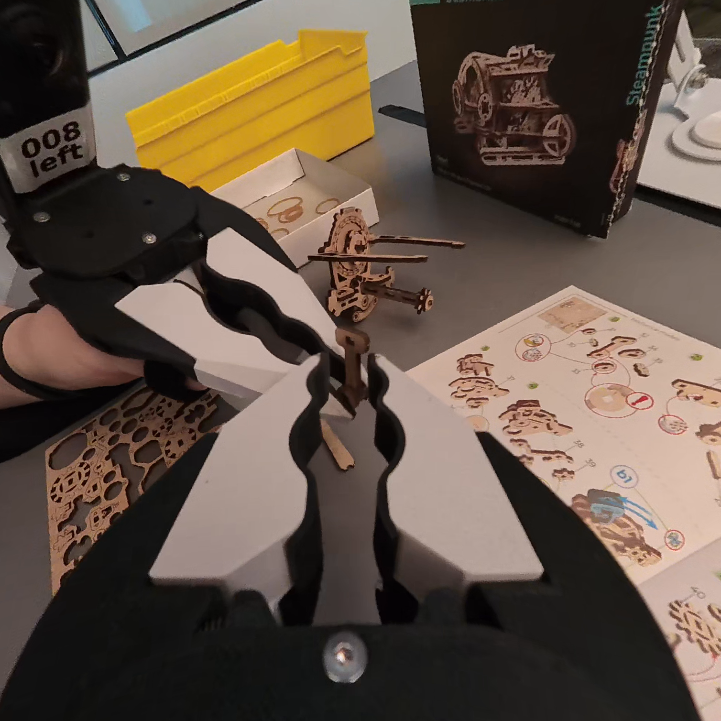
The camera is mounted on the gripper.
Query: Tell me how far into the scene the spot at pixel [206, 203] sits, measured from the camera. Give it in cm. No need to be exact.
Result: 19 cm
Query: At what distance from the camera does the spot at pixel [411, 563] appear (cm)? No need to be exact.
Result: 7 cm
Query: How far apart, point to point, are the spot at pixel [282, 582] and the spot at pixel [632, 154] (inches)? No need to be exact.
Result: 12 in
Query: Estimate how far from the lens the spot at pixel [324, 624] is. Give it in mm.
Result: 166 mm
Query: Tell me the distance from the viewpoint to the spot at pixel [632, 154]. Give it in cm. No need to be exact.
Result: 25 cm
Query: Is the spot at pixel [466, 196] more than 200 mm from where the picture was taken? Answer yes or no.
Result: Yes
